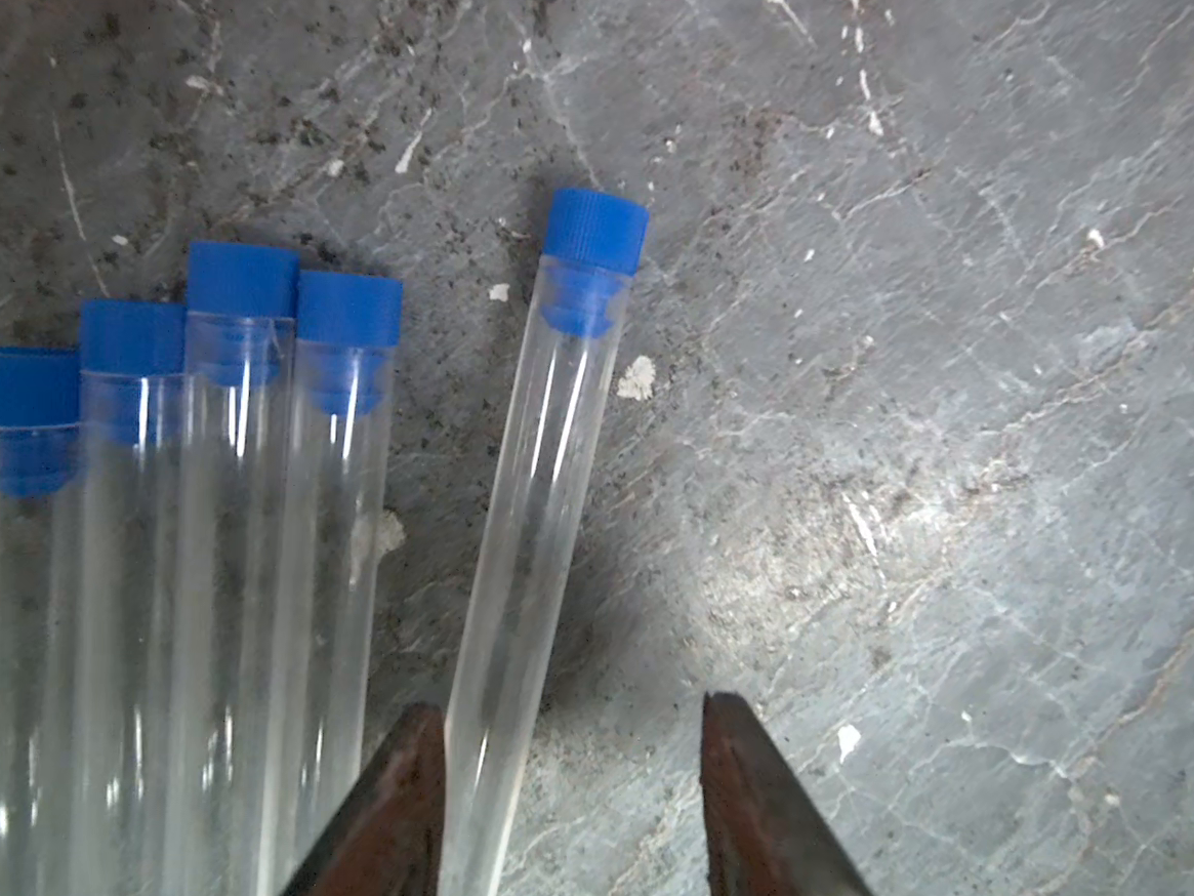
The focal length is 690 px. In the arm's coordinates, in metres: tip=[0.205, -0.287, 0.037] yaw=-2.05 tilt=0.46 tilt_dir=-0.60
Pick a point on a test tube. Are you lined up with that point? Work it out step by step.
Test tube: pixel (591, 249)
Where the gripper would land: (565, 660)
Error right in the picture ≈ 0.003 m
Error up in the picture ≈ 0.066 m
Picture right, in the arm's axes = (cos(yaw), sin(yaw)) = (cos(-2.05), sin(-2.05)) = (-0.461, -0.887)
Picture up, in the arm's axes = (-sin(yaw), cos(yaw)) = (0.887, -0.461)
Move = error right · picture right + error up · picture up = 0.003 · (-0.461, -0.887) + 0.066 · (0.887, -0.461) = (0.057, -0.033) m
New position = tip + move = (0.205, -0.287) + (0.057, -0.033) = (0.262, -0.320) m
Length of the move = √(0.057² + (-0.033)²) = 0.066 m
Lined up (within 0.02 m)? 0.066 ≥ 0.02, so no
